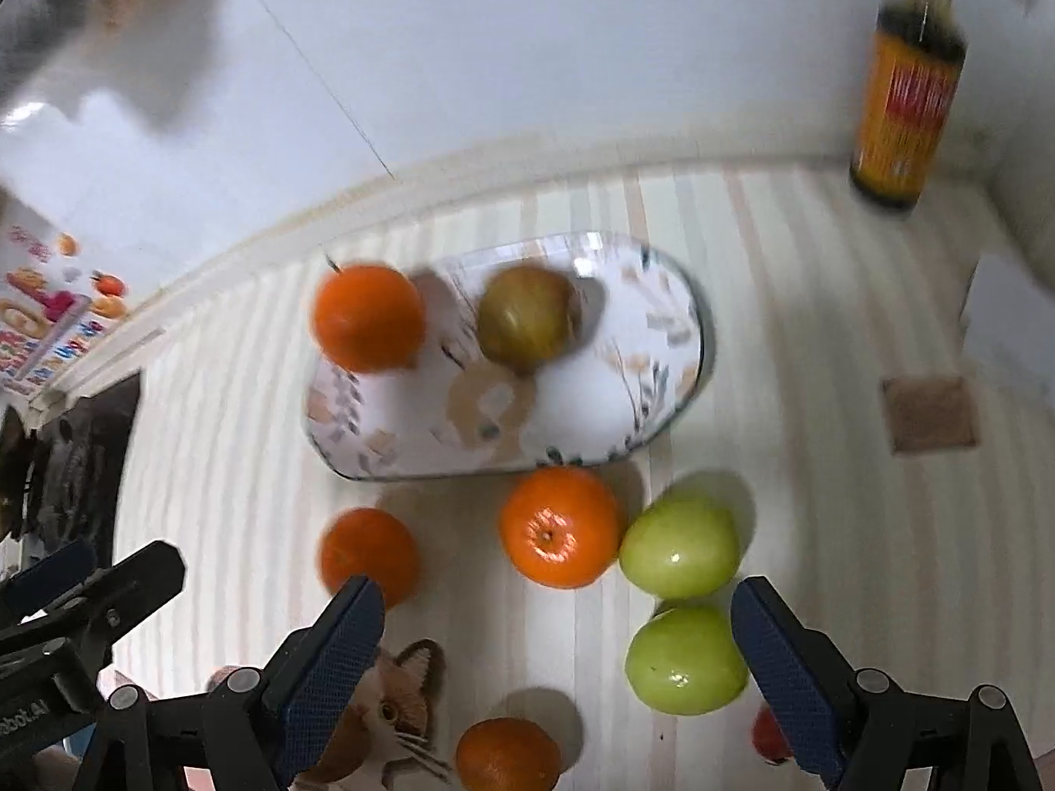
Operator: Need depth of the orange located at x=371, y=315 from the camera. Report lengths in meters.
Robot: 0.281m.
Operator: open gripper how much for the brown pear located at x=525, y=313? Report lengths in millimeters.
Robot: Maybe 61mm.
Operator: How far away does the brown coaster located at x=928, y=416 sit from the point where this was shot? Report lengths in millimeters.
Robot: Roughly 240mm from the viewpoint.
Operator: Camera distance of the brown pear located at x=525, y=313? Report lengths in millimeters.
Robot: About 255mm.
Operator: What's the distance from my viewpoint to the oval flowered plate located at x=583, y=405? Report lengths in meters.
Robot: Roughly 0.293m.
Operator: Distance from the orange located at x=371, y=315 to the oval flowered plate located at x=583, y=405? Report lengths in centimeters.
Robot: Close to 14.7cm.
